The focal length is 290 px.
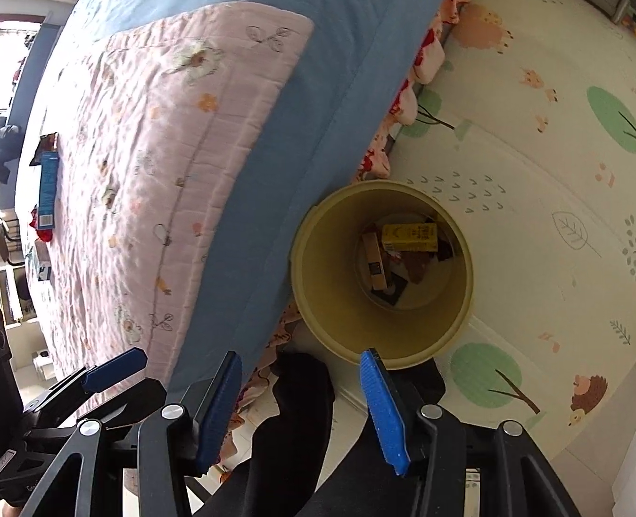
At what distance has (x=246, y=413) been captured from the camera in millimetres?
871

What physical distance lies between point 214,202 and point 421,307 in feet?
1.750

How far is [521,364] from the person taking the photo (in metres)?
0.535

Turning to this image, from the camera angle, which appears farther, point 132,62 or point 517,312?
point 517,312

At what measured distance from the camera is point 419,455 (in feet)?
0.199

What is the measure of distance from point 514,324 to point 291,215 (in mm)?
553

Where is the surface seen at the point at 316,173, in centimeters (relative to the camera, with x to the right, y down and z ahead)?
(-0.2, -11.5, 38.0)

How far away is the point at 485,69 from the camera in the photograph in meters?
0.505

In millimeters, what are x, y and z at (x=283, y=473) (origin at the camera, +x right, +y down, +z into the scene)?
(-63, 422, 452)

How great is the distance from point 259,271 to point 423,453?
36.1 centimetres

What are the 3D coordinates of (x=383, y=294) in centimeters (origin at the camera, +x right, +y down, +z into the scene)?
(15.5, 8.4, 67.3)

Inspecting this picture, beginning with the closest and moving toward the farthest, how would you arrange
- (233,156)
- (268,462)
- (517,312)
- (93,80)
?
(233,156)
(93,80)
(268,462)
(517,312)

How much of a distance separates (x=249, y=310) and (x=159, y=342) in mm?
165

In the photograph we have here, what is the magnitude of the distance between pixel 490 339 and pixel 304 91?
24.83 inches

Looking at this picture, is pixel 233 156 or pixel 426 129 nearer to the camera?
pixel 233 156

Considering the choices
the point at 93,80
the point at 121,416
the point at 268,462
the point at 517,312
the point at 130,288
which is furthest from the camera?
the point at 517,312

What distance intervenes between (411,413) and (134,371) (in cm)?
20.5

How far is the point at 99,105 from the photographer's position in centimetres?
29.6

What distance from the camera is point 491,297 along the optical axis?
0.571m

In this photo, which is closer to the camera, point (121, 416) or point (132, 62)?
point (121, 416)

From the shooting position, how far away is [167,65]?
213mm

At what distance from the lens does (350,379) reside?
0.738 metres

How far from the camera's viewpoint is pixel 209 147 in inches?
9.11
